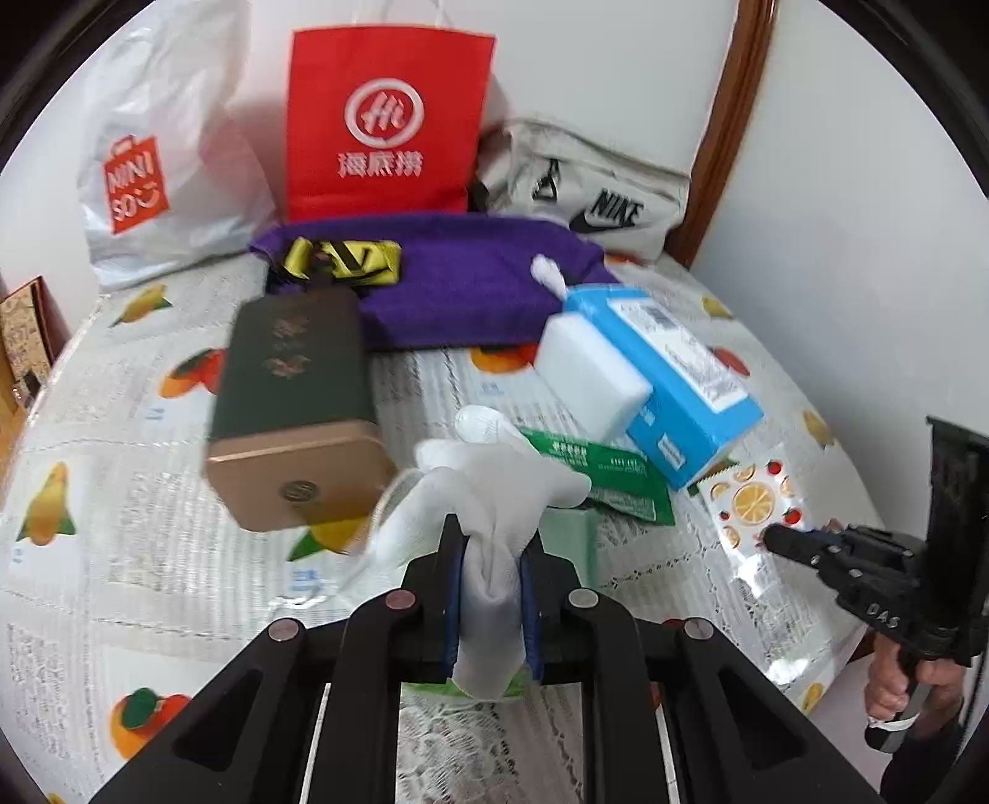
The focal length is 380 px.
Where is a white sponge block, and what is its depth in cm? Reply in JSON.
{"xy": [592, 378], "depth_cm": 23.0}
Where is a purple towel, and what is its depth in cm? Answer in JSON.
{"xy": [465, 289], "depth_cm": 33.9}
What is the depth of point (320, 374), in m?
0.157
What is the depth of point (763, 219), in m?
0.490
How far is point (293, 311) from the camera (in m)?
0.183
